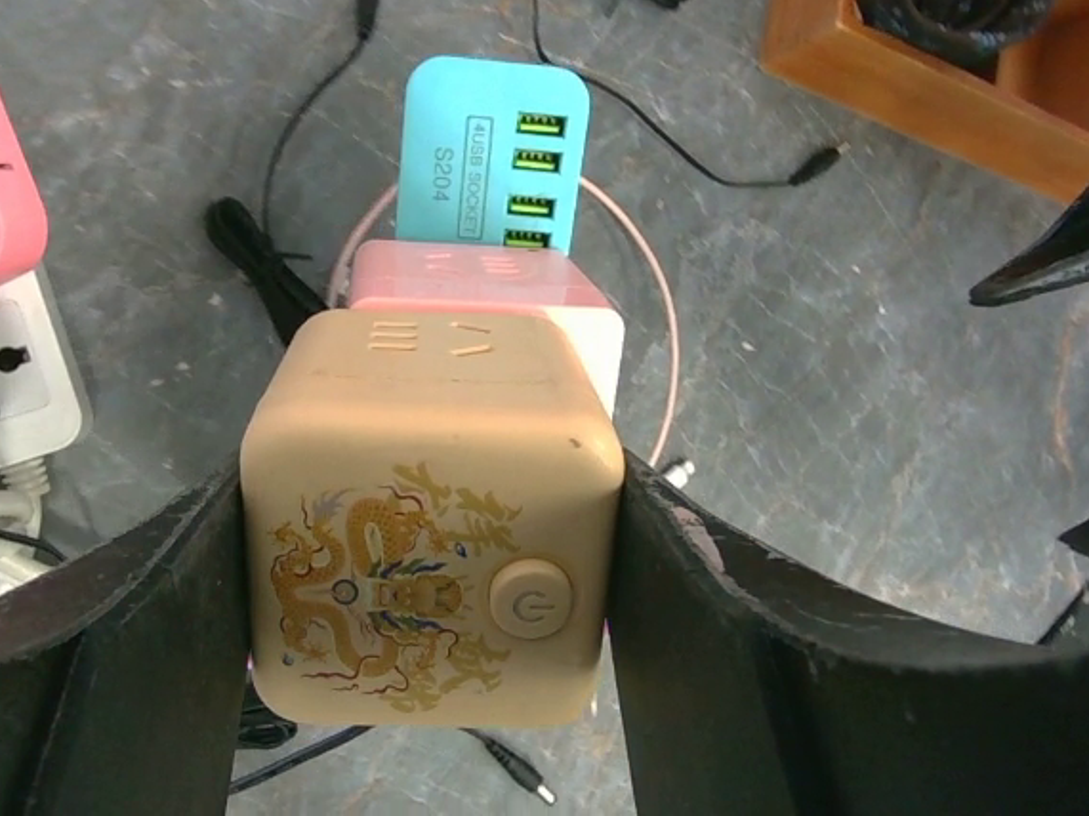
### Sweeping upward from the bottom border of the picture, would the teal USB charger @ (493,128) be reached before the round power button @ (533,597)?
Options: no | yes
no

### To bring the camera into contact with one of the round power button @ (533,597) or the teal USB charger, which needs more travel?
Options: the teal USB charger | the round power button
the teal USB charger

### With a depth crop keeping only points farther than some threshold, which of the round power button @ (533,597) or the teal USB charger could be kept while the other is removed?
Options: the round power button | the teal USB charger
the teal USB charger

